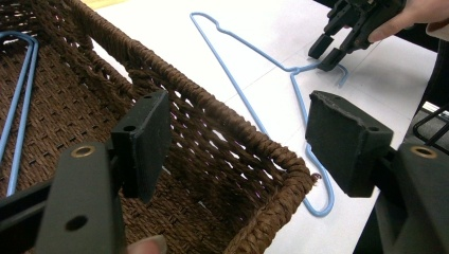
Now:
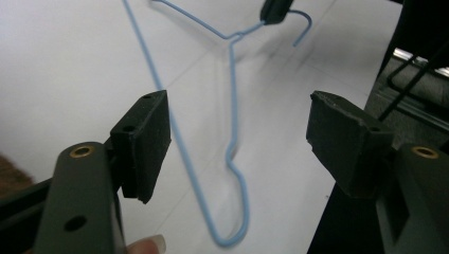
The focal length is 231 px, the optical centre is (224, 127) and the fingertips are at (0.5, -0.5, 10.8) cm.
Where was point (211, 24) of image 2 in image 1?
[275, 58]
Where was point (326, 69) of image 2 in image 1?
[374, 94]
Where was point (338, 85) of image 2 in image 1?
[384, 109]
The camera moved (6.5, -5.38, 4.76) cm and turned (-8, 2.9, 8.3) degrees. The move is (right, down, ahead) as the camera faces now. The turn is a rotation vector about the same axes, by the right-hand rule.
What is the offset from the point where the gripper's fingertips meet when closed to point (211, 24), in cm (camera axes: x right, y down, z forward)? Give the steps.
Match in image 1: (275, 58)
Lens distortion: small
With the camera's turn undone = (275, 58) rotated by (8, -2.9, -8.3) degrees = (252, 16)
Shift in x = 252 - 211 = 41 px
Pixels from centre = 252 - 224 = 28 px
Depth = (focal length × move right - pixels from centre × move ahead) / shift = (231 × 6.5 - 28 × 4.76) / 41 = (1501.5 - 133.28) / 41 = 1368.22 / 41 = 33.4 cm
Right of the camera = (x - centre x) × depth / focal length = (211 - 224) × 33.4 / 231 = -1.9 cm
Down from the camera = (y - centre y) × depth / focal length = (24 - 127) × 33.4 / 231 = -14.9 cm
From the fingertips = (right, down, depth) - fingertips = (-1.9, -14.9, 33.4) - (0.5, -0.5, 10.8) = (-2.4, -14.4, 22.6) cm
If I closed now, would that point be between the fingertips? no
